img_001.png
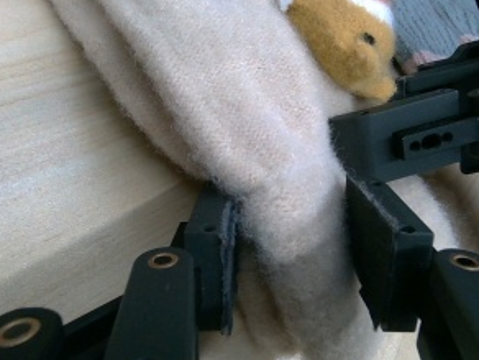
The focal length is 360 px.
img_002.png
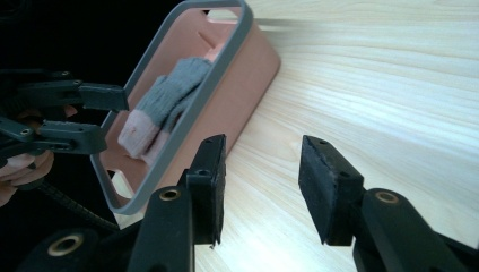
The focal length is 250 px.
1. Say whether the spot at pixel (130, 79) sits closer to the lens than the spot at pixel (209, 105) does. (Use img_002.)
No.
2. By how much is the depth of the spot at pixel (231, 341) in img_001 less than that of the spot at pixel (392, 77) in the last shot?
13.1 cm.
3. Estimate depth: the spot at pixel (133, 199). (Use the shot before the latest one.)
10.3 cm.
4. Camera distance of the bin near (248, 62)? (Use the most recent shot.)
27.0 cm.
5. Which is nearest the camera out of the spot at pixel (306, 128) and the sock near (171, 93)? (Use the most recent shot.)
The spot at pixel (306, 128).
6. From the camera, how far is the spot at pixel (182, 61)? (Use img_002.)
35.6 cm.
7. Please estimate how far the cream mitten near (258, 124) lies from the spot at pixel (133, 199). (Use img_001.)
4.3 cm.
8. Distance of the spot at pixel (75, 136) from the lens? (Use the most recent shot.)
17.5 cm.
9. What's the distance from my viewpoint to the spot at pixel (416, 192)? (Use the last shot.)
17.7 cm.
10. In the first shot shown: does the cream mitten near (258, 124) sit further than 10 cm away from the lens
No.
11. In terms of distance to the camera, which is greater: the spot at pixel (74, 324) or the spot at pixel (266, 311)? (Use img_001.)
The spot at pixel (266, 311).
